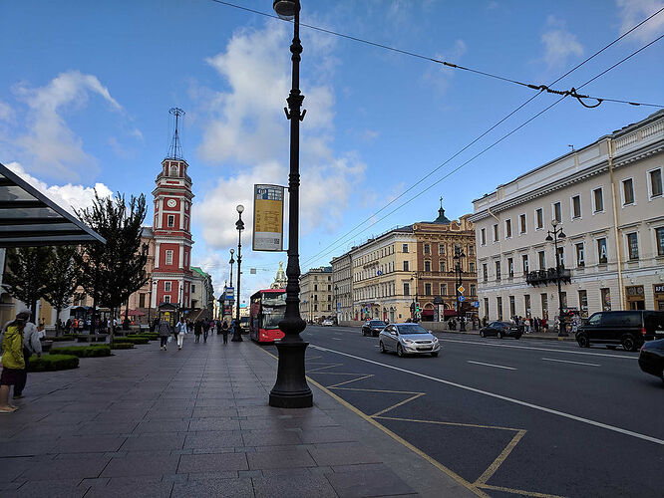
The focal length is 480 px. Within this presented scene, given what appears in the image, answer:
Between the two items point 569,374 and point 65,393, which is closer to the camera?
point 65,393

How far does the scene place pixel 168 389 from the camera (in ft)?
35.5

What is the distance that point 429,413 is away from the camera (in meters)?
8.54

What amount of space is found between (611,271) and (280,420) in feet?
126

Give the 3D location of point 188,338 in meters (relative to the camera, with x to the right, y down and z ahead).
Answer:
(-13.19, 8.22, 44.06)

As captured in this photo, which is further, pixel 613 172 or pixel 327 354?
pixel 613 172

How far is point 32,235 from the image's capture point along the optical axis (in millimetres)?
10883

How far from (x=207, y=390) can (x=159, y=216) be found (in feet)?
228

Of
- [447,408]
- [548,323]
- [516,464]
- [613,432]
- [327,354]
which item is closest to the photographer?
[516,464]

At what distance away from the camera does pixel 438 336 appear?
41656mm

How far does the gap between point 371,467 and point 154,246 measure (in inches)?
3113

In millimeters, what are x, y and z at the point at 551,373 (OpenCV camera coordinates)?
(6175, 3515, 13430)

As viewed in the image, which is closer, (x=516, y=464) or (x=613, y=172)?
(x=516, y=464)

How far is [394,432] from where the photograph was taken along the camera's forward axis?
717cm

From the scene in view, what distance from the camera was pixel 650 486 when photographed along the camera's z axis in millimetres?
4820

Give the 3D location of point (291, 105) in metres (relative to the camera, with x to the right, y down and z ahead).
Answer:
(-0.81, -2.89, 9.58)

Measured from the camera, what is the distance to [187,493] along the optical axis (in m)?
4.34

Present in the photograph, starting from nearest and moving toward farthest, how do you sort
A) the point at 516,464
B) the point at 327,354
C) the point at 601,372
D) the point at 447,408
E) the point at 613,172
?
the point at 516,464 → the point at 447,408 → the point at 601,372 → the point at 327,354 → the point at 613,172

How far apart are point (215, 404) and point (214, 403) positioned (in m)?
0.12

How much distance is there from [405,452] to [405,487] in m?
1.36

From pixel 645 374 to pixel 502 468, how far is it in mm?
10025

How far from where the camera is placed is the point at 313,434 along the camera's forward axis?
6.55m

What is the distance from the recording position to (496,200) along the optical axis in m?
55.7
